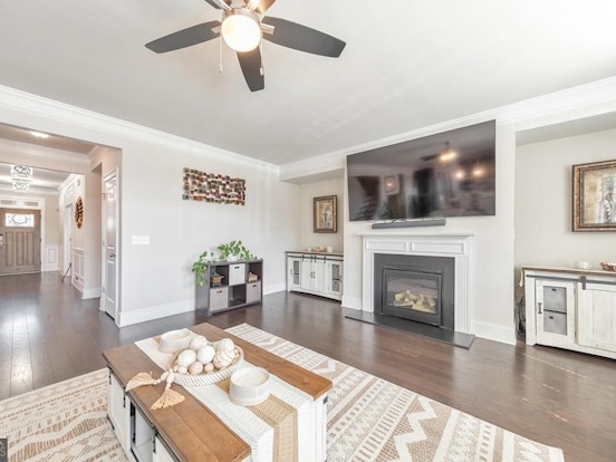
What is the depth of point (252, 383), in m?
1.20
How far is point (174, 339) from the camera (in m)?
1.68
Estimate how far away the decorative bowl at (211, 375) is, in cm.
132.3
